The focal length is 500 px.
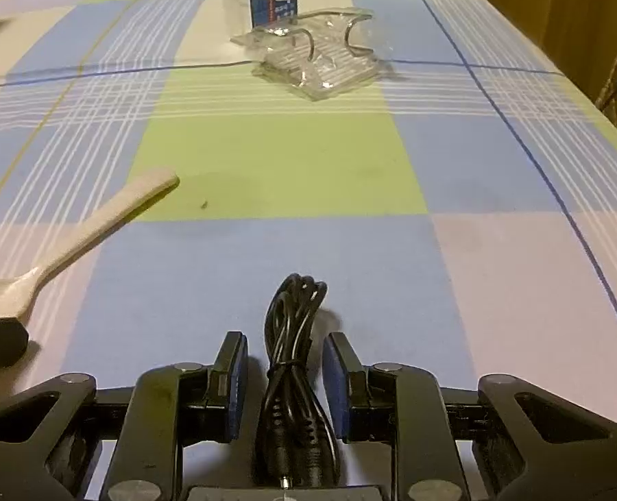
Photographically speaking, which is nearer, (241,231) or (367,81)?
(241,231)

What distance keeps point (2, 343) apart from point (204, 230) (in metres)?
0.101

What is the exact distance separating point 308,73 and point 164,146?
4.62 inches

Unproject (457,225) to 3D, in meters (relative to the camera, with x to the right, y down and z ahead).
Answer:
(0.069, -0.011, 0.230)

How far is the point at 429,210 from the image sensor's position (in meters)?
0.238

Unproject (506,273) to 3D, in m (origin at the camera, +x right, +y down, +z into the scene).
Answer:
(0.085, 0.011, 0.208)

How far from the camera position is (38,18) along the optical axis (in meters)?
0.442

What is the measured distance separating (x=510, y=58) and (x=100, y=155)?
32.2cm

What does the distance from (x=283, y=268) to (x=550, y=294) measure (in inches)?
4.47

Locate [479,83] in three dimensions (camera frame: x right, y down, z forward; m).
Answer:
(0.125, -0.119, 0.342)

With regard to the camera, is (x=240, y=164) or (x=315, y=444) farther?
(x=240, y=164)

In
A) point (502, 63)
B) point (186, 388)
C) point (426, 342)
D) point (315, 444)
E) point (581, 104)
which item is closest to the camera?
point (186, 388)

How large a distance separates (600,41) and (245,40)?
80.2cm

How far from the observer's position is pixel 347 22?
334 mm

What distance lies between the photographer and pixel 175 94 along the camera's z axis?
0.317 m

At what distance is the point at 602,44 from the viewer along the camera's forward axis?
82.4 centimetres

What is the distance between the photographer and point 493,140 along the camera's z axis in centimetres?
28.5

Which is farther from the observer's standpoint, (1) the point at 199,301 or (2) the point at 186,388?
(1) the point at 199,301

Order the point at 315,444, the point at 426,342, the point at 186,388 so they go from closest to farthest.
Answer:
the point at 186,388, the point at 315,444, the point at 426,342

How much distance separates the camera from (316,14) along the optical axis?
0.356 meters

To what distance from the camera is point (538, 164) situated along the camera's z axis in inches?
10.65

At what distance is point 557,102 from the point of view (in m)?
0.331

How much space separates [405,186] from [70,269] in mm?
162
